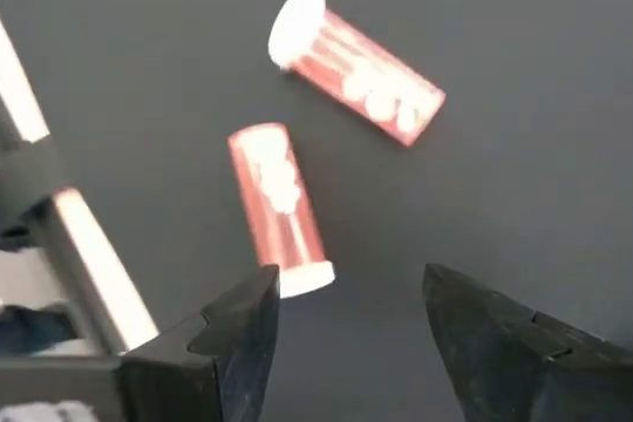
Q: In which lateral direction, left or right, does the white cap located at (298, 22) sit relative to the gripper?
A: left
Q: Along the gripper's pointing direction, how far is the fingertip plane from the white cap located at (298, 22)?
A: 6.8 centimeters
Q: Find how much the white cap located at (298, 22) is above or below the end effector axis, per the wrist camera.
A: up: 7.4 centimeters
